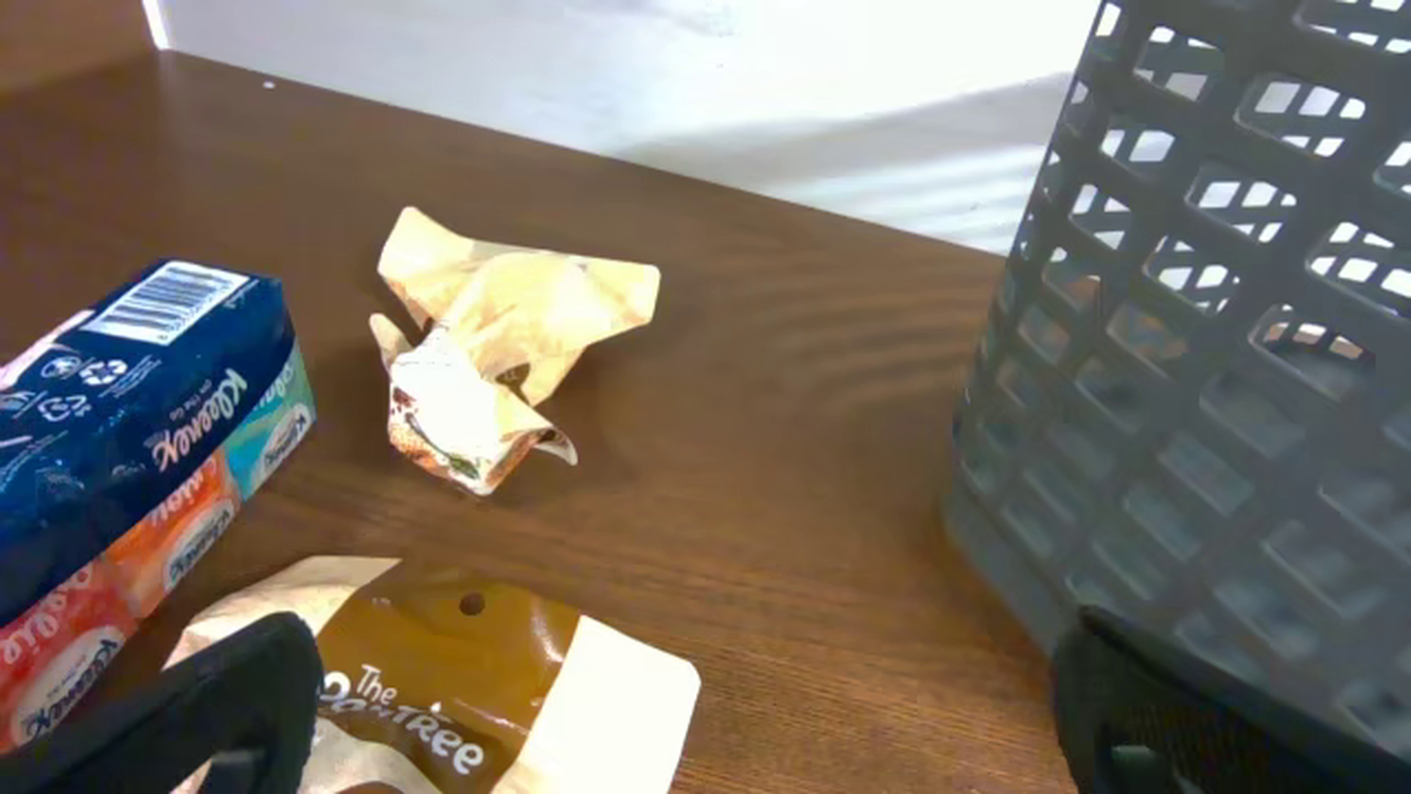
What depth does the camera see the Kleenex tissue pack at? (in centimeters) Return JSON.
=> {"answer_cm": 21.1}
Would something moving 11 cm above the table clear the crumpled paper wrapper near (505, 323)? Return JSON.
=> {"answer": true}
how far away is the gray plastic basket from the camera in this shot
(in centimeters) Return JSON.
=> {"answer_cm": 21.2}
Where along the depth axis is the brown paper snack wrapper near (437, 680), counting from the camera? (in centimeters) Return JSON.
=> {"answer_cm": 20.9}
